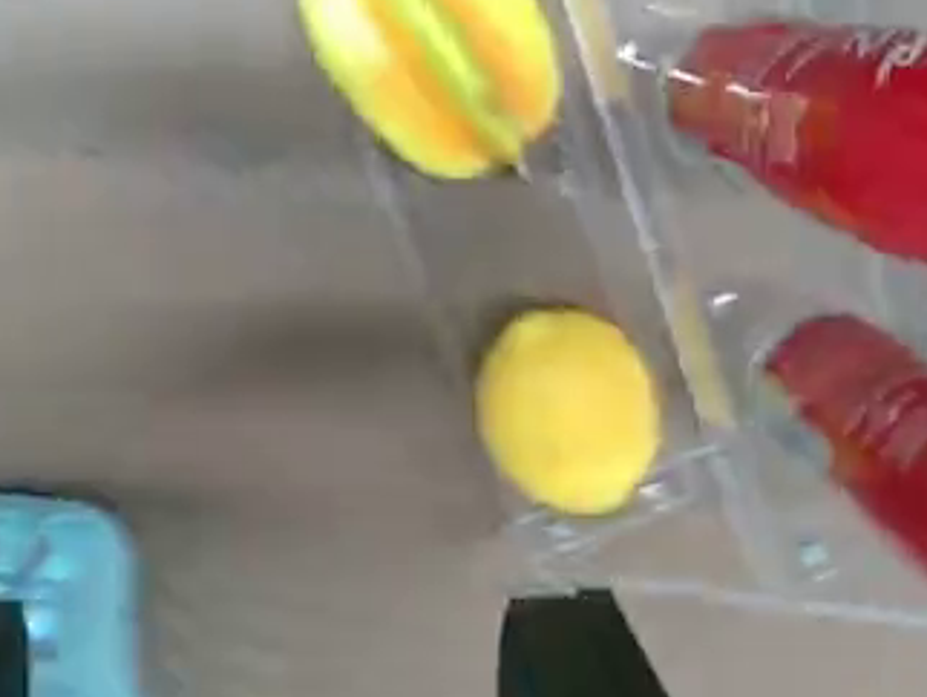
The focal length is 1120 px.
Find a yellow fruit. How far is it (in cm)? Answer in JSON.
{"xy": [568, 404], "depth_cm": 39.8}
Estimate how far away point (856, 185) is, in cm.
25.0
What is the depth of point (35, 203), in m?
0.42
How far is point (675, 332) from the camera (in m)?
0.46
